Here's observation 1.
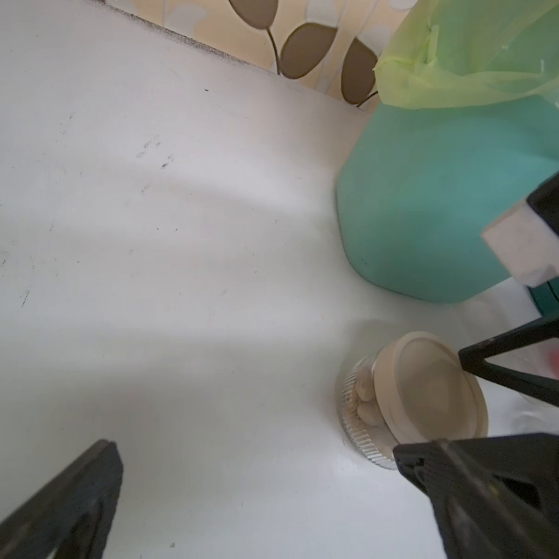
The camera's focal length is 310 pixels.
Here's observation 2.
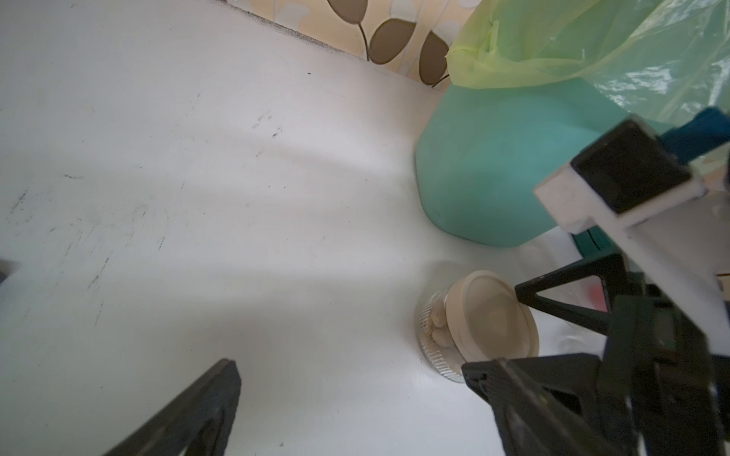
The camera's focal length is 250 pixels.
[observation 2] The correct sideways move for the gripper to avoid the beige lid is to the left.
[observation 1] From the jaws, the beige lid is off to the right as seen in the photo.
